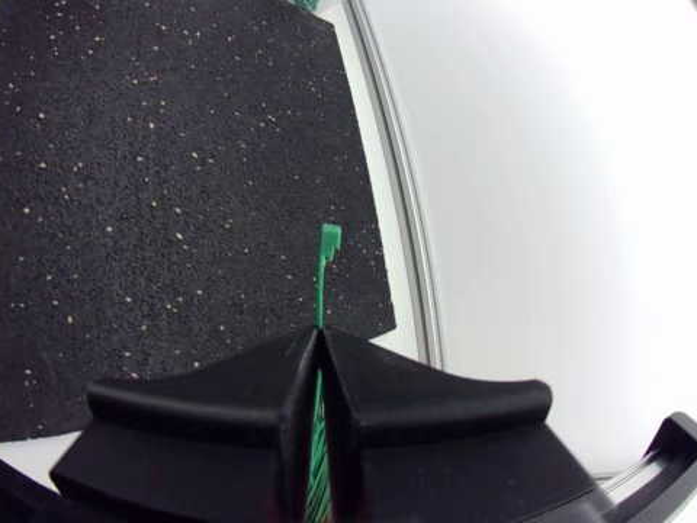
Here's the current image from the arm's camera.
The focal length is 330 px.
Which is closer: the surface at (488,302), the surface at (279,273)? surface at (279,273)
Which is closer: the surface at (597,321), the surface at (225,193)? surface at (225,193)
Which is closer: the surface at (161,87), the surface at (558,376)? surface at (161,87)
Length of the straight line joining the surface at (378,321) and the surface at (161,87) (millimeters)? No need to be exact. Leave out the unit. 434
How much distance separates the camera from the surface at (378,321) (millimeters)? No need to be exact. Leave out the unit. 500
